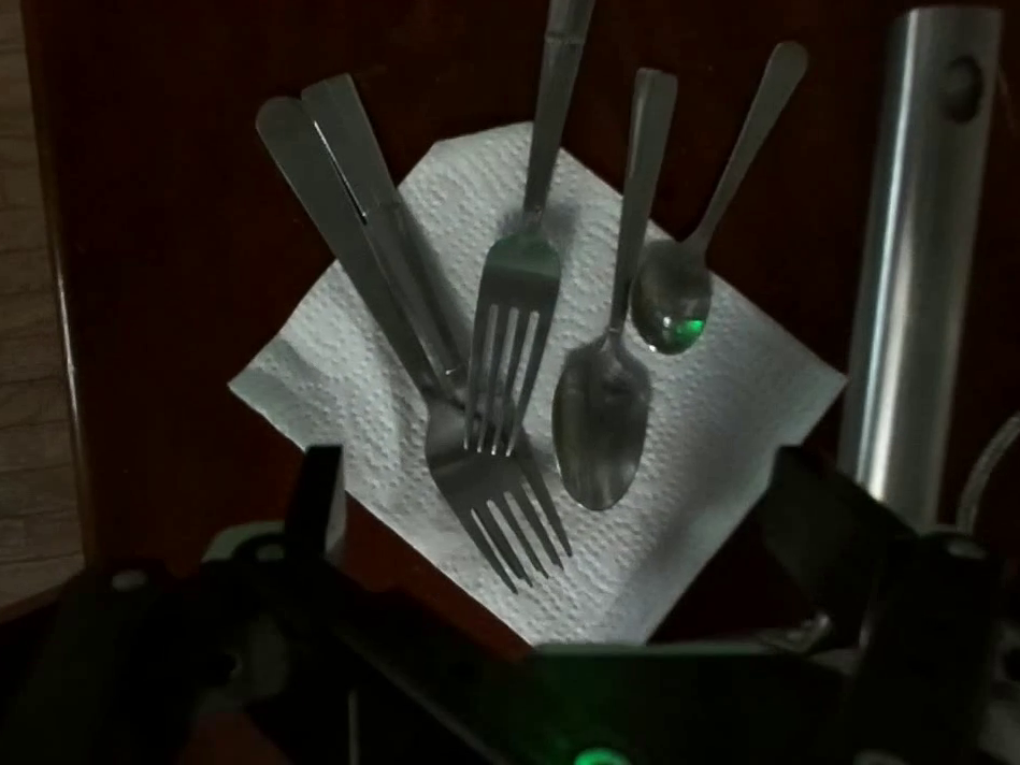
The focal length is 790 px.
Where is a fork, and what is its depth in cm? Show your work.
Position in the image: (478, 481)
Opposite edges: (256, 121), (546, 573)
Span in the image = √((546 - 256)² + (573 - 121)²) = 537 px
Physical span ≈ 18.7 cm
Depth = focal length × physical span / span in the image = 790 × 18.7 / 537 = 27.5 cm
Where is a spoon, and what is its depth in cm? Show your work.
Position in the image: (603, 395)
Opposite edges: (586, 507), (649, 70)
Span in the image = √((649 - 586)² + (507 - 70)²) = 442 px
Physical span ≈ 16.0 cm
Depth = focal length × physical span / span in the image = 790 × 16.0 / 442 = 28.6 cm
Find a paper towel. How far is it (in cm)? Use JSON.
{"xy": [746, 390], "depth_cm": 27.9}
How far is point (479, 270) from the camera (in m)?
0.28
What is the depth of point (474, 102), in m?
0.28
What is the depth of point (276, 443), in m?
0.27
